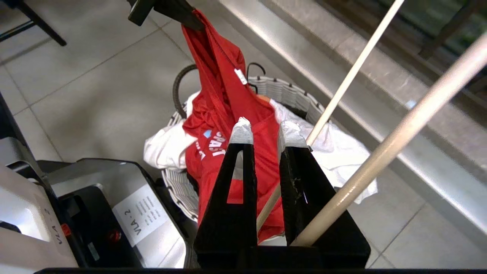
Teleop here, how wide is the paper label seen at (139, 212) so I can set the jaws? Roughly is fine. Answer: 0.10 metres
